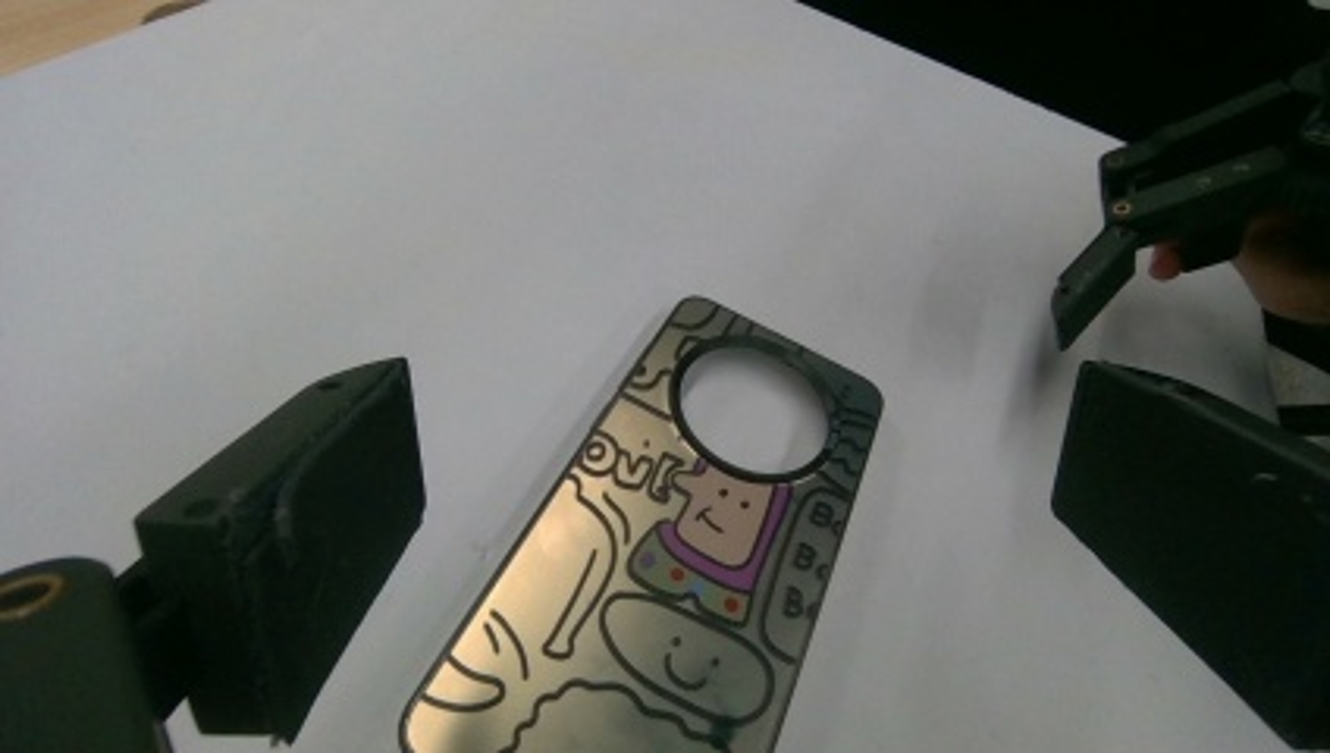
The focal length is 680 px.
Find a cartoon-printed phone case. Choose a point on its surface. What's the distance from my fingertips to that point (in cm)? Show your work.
Where the fingertips would meet: pixel (725, 388), depth ≈ 11.2 cm
Cartoon-printed phone case: pixel (628, 641), depth ≈ 16.6 cm
Forward = object depth − fingertip depth = 16.6 − 11.2 = 5.4 cm
Right of the fingertips ≈ -1.9 cm
Down from the fingertips ≈ 6.3 cm
Distance = √(forward² + right² + down²) = √(5.4² + (-1.9)² + 6.3²) = 8.5 cm
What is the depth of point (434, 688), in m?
0.151
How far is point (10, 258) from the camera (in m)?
0.206
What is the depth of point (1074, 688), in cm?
19.7
